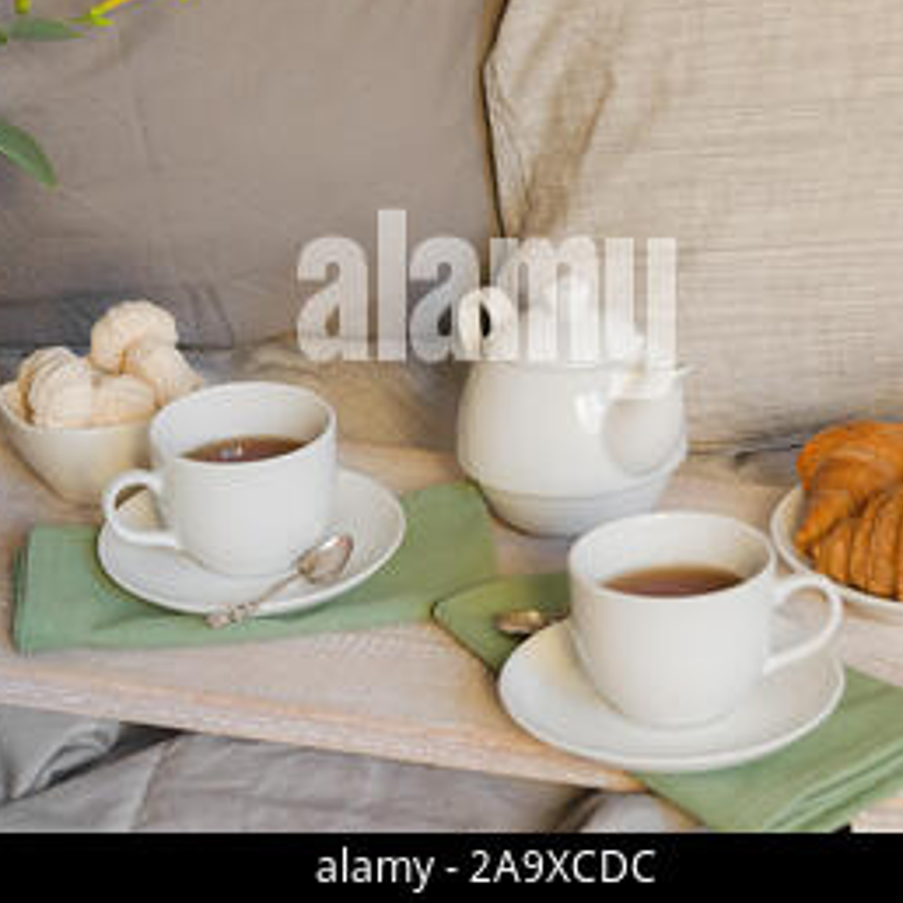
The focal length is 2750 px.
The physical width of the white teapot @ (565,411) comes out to 13 cm.
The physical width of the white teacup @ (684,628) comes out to 9 cm.
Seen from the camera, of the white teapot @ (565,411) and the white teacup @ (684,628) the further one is the white teapot.
